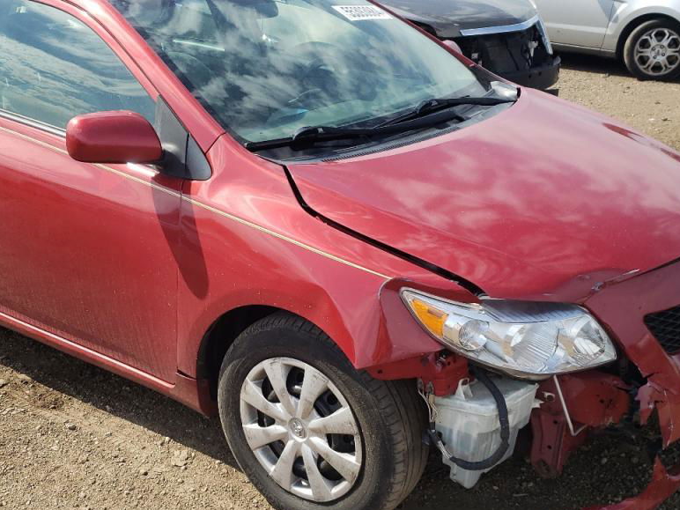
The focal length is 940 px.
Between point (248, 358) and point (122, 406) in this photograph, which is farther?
point (122, 406)

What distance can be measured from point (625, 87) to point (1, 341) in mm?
7556

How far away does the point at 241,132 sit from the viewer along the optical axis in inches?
122

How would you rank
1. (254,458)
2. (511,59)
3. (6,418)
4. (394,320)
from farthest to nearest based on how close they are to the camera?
(511,59), (6,418), (254,458), (394,320)

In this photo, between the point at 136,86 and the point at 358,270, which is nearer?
the point at 358,270

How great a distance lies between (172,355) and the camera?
129 inches

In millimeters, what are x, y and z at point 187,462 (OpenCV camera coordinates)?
(-577, 785, 3510)

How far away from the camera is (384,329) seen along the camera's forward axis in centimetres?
264

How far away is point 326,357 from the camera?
9.18 ft

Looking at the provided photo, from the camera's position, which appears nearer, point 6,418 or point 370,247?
point 370,247

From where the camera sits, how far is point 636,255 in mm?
2819

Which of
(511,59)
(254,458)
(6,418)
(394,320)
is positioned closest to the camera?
(394,320)

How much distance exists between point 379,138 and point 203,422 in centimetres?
137

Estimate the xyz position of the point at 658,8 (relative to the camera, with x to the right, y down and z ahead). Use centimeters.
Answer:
(332, -257, 1015)

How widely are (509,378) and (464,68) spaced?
1.84 metres

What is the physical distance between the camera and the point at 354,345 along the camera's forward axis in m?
2.67

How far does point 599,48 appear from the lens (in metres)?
10.7

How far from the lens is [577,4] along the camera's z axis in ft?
35.0

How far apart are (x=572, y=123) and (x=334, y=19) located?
3.38 feet

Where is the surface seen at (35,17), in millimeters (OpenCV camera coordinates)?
(-1143, -892, 3533)

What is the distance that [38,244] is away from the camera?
3475 millimetres

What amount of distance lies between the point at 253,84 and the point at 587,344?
1451 millimetres

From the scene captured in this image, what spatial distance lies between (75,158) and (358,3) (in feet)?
5.49
